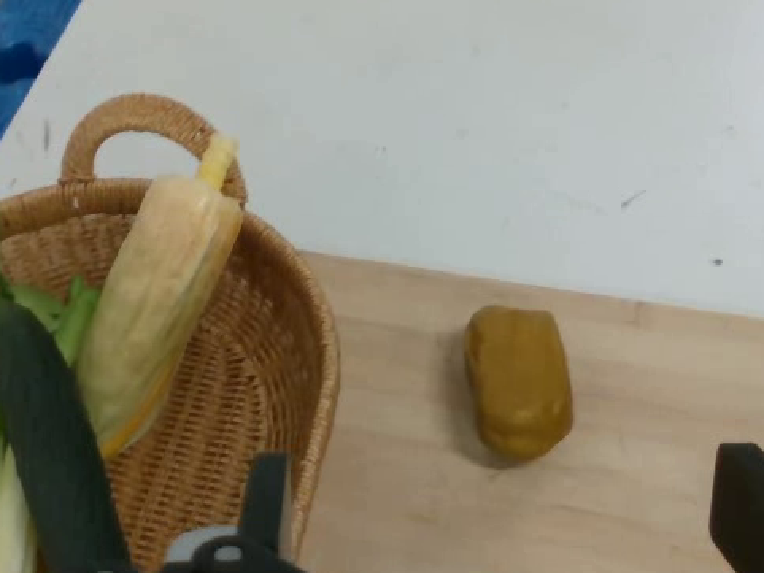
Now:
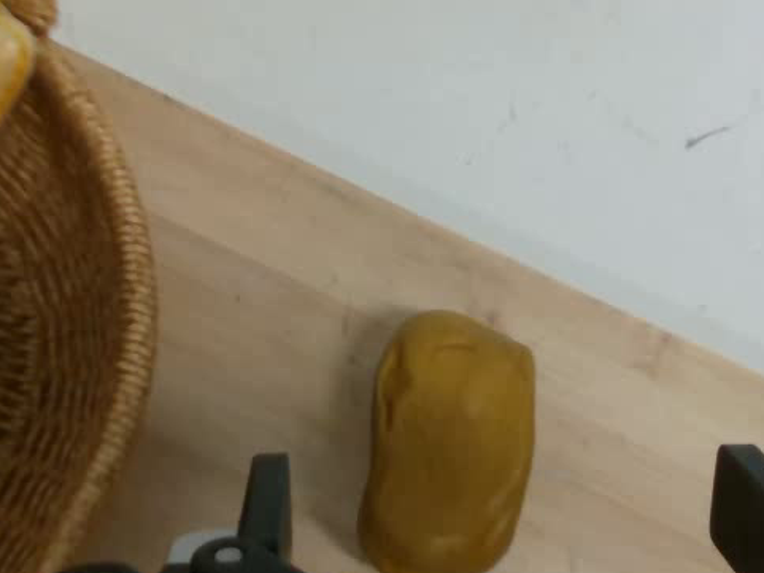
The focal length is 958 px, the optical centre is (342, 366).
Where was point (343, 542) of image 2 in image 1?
[472, 458]
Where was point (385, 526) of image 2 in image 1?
[490, 414]
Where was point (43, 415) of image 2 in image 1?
[276, 422]
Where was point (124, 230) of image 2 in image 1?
[307, 284]
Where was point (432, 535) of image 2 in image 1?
[519, 409]
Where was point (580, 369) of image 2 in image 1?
[590, 332]
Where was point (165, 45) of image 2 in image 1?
[291, 233]
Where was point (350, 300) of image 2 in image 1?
[437, 329]
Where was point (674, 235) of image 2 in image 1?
[629, 256]
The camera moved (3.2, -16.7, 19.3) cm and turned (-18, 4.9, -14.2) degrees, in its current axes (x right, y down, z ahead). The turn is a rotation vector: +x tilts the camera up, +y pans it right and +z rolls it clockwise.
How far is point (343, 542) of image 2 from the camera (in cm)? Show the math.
In image 1: (472, 458)
Lens distortion: small
Without the rotation = (472, 458) rotated by (18, -4.9, 14.2) degrees = (402, 176)
Disparity in y = 176 - 542 = -366 px
Pixels from centre = 176 - 366 = -190 px
Depth = (focal length * move down - pixels from centre * move ahead) / disparity = (958 * (-16.7) - (-190) * 19.3) / (-366) = (-15998.6 - (-3667)) / (-366) = -12331.6 / (-366) = 33.7 cm
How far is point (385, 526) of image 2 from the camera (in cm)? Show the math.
In image 1: (490, 414)
Lens distortion: small
Without the rotation = (490, 414) rotated by (18, -4.9, 14.2) degrees = (432, 137)
Disparity in y = 137 - 526 = -389 px
Pixels from centre = 137 - 366 = -229 px
Depth = (focal length * move down - pixels from centre * move ahead) / disparity = (958 * (-16.7) - (-229) * 19.3) / (-389) = (-15998.6 - (-4419.7)) / (-389) = -11578.9 / (-389) = 29.8 cm
